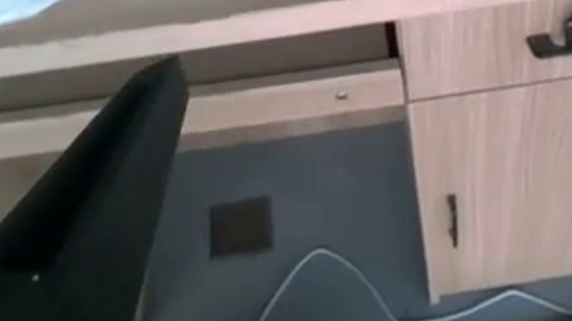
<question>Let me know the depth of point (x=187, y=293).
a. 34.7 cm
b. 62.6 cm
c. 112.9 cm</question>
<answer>c.</answer>
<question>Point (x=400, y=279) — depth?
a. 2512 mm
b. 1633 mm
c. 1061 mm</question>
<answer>c.</answer>
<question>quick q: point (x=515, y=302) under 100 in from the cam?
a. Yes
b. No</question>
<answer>a.</answer>
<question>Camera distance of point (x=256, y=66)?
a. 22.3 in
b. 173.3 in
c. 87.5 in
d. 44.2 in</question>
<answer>a.</answer>
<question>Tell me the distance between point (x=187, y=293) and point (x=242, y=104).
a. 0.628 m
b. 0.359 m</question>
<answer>a.</answer>
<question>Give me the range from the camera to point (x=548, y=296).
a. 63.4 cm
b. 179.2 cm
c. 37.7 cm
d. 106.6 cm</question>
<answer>d.</answer>
